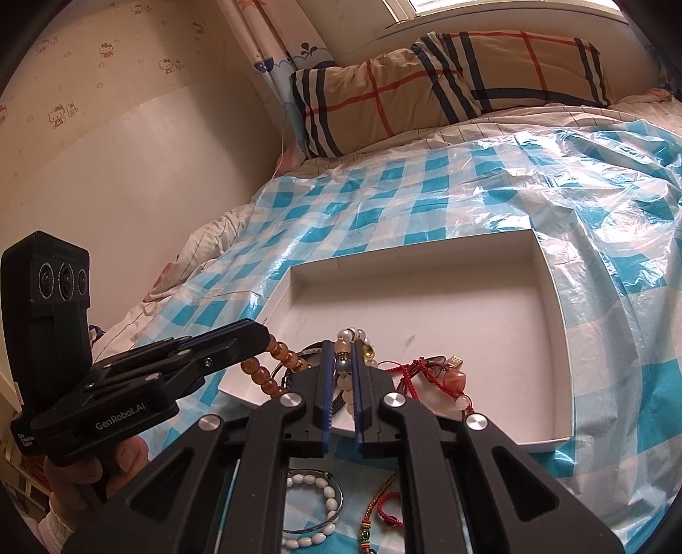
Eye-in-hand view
is the point at (357, 317) nearer to camera compared to the point at (511, 391)
Return a boolean.
Answer: false
Tell me whether the point at (303, 258) is closer to the camera than the point at (330, 286). Return a boolean.
Answer: false
So how far away from us is the point at (293, 79) in this picture, in centimeters?
Answer: approximately 77.3 cm
